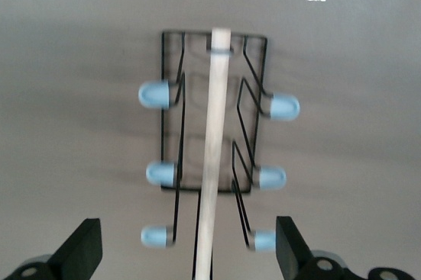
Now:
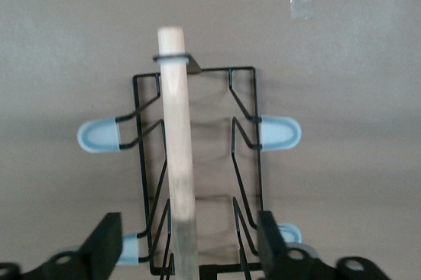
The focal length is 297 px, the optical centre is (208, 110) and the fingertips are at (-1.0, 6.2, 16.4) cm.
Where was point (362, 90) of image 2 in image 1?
[352, 67]
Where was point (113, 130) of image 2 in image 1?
[165, 93]
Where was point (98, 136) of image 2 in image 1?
[154, 96]
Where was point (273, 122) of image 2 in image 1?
[281, 98]
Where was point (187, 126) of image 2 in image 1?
[224, 105]
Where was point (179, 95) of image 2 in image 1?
[223, 78]
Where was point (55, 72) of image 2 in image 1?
[92, 17]
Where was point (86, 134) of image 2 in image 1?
[145, 93]
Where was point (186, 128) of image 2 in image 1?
[224, 107]
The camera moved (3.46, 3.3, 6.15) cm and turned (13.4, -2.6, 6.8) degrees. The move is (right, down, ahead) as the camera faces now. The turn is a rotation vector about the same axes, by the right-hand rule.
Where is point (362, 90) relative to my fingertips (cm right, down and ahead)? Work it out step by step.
In image 1: (352, 67)
Lens distortion: small
Corrected for the turn = (352, 67) rotated by (-13.4, 2.6, -6.8) degrees = (365, 119)
Disparity in y = 119 - 90 = 29 px
Pixels from centre = 119 - 110 = 9 px
Depth = (focal length × move down - pixels from centre × move ahead) / disparity = (297 × 3.3 - 9 × 6.15) / 29 = (980.1 - 55.35) / 29 = 924.75 / 29 = 31.9 cm
Right of the camera ≈ 16.7 cm
Down from the camera ≈ -2.2 cm
Offset = (right, down, depth) - fingertips = (16.7, -2.2, 31.9) - (-1.0, 6.2, 16.4) = (17.7, -8.4, 15.5) cm
Is that point where the fingertips would close? no
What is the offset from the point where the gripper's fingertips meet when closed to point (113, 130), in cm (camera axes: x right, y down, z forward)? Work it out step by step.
In image 1: (165, 93)
Lens distortion: small
Corrected for the turn = (165, 93) rotated by (-13.4, 2.6, -6.8) degrees = (181, 167)
Disparity in x = 181 - 113 = 68 px
Pixels from centre = 181 - 208 = -27 px
Depth = (focal length × move right - pixels from centre × move ahead) / disparity = (297 × 3.46 - (-27) × 6.15) / 68 = (1027.62 - (-166.05)) / 68 = 1193.67 / 68 = 17.6 cm
Right of the camera = (x - centre x) × depth / focal length = (113 - 208) × 17.6 / 297 = -5.6 cm
Down from the camera = (y - centre y) × depth / focal length = (130 - 110) × 17.6 / 297 = 1.2 cm
Offset = (right, down, depth) - fingertips = (-5.6, 1.2, 17.6) - (-1.0, 6.2, 16.4) = (-4.6, -5.0, 1.2) cm
Is that point where the fingertips would close? no
